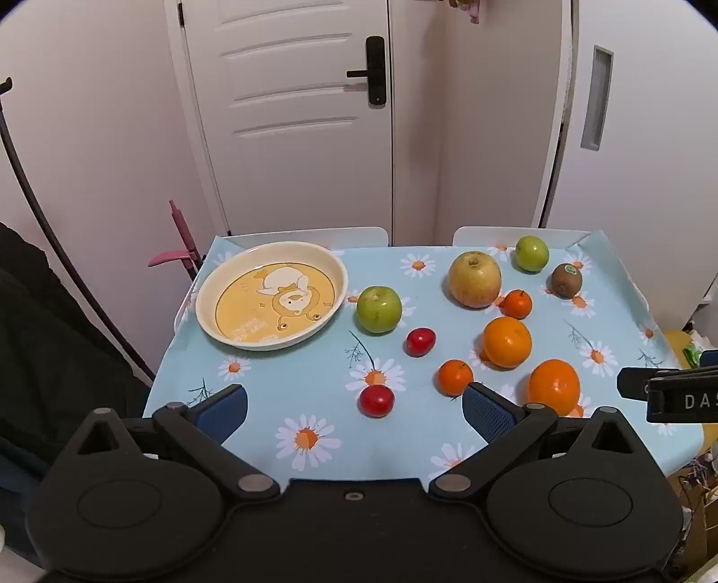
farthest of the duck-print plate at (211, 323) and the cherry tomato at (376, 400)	the duck-print plate
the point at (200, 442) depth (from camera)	7cm
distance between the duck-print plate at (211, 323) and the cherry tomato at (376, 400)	23cm
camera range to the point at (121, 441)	7cm
